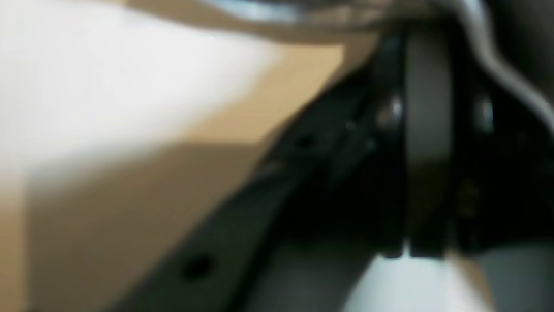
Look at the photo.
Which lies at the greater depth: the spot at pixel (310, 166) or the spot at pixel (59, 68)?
The spot at pixel (59, 68).
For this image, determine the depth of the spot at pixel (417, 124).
9.4 centimeters.
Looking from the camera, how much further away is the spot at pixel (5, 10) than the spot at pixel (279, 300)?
3.7 centimeters.
